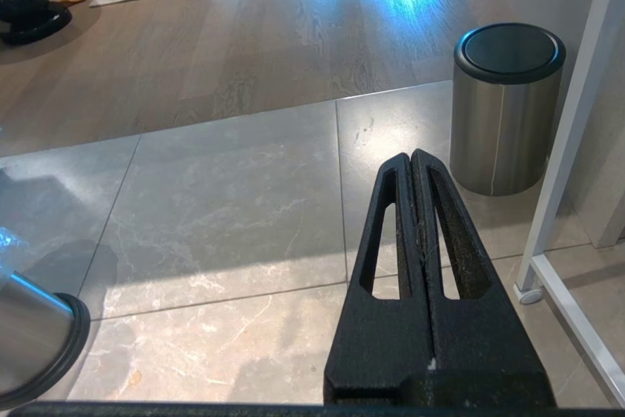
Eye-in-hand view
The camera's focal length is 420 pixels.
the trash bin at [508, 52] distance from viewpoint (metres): 0.790
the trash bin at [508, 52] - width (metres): 0.195
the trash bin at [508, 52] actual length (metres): 0.357
